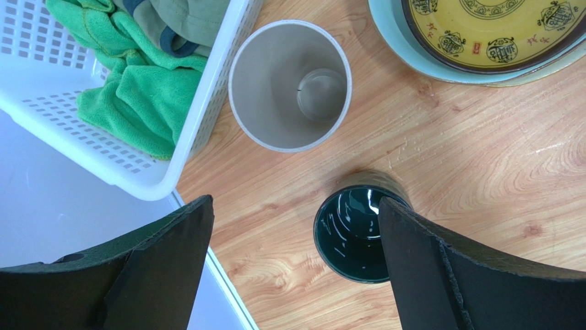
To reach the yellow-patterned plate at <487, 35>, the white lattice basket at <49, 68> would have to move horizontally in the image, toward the right.
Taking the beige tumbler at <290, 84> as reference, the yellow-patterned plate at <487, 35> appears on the right side in the photo.
